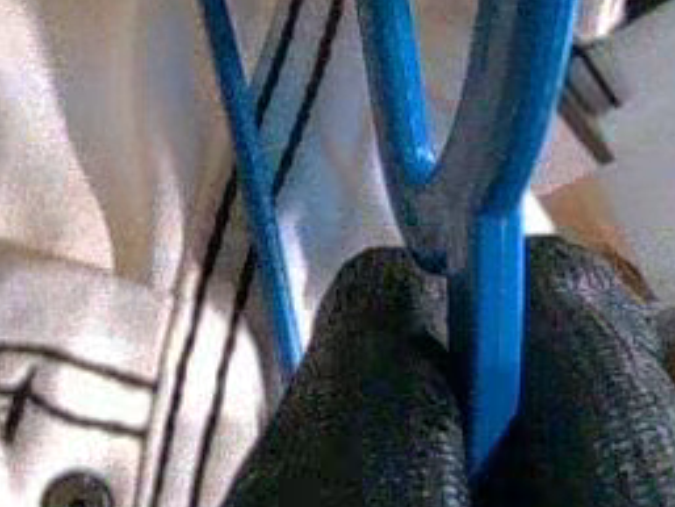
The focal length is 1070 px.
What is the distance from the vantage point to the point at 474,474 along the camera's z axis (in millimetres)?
72

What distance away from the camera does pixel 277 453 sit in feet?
0.22

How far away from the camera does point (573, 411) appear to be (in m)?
0.07

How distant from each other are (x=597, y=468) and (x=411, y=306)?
0.74 inches

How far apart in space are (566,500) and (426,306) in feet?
0.06

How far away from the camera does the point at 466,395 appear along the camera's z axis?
72 millimetres

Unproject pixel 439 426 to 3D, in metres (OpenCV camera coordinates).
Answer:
(0.006, 0.011, 0.068)

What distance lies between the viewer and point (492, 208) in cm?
6.7

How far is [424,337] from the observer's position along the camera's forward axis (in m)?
0.07

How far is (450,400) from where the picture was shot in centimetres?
7.1

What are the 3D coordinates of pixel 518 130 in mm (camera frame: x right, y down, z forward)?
(11, -8, 64)

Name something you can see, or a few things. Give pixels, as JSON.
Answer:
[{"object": "blue hanger", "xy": [500, 3]}]

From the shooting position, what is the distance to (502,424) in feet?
0.24
